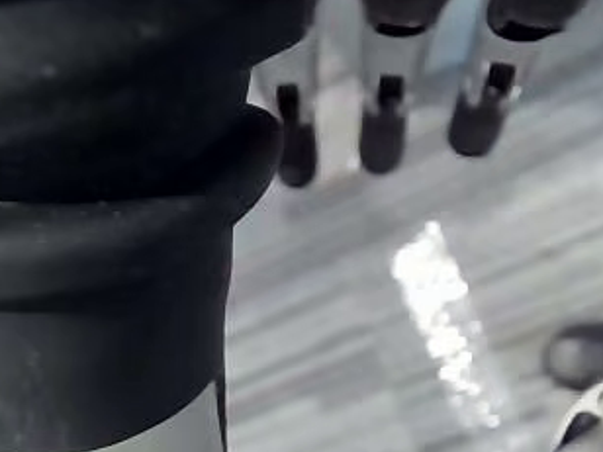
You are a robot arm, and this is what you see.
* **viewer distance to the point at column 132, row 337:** 2.7 in
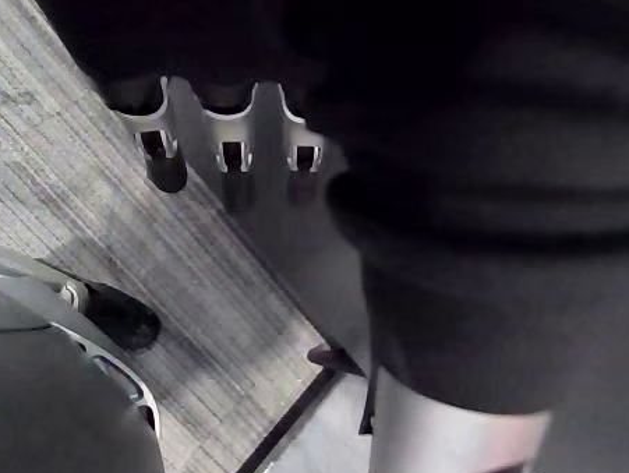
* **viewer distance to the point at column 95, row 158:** 21.5 in
